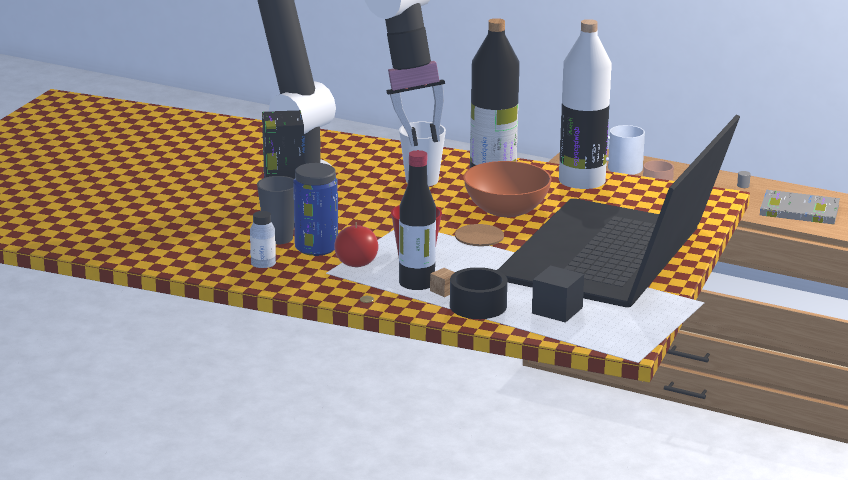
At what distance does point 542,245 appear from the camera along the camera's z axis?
3251 mm

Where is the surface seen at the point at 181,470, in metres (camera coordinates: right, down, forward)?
(-0.557, 0.529, 4.325)

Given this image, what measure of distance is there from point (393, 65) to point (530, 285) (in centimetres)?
45.7

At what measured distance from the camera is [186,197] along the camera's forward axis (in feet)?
11.353

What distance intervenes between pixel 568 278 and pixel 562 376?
175.4cm

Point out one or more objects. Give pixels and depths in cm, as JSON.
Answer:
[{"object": "cup", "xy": [278, 205], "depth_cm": 323.8}, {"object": "bottle", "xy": [585, 111], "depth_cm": 344.8}]

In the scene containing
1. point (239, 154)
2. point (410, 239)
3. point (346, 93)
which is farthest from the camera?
point (346, 93)

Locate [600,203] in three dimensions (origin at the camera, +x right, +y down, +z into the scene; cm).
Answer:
(32.0, -6.6, 341.9)

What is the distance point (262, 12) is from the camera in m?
3.395

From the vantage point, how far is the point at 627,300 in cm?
305.5

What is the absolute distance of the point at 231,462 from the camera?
14.301 feet

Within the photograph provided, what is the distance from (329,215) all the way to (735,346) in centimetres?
159.1

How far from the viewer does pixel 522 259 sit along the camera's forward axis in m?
3.199

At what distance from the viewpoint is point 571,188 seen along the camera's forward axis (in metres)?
3.513

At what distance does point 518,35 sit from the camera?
5955 millimetres

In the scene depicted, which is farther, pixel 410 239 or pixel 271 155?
pixel 271 155

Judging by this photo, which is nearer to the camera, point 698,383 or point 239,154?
point 239,154

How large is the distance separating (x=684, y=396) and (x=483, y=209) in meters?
1.400
